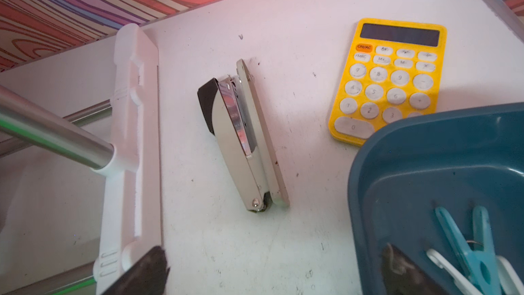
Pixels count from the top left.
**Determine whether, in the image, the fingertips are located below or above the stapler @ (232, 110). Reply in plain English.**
In the image, the fingertips are below the stapler @ (232, 110).

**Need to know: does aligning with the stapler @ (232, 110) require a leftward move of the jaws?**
yep

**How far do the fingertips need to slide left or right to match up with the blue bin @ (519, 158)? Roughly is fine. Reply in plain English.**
Roughly 18 centimetres right for the blue bin.

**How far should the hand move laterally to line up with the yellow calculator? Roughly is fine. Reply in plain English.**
11 centimetres right or so.

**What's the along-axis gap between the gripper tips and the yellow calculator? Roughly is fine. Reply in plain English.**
15 centimetres or so.

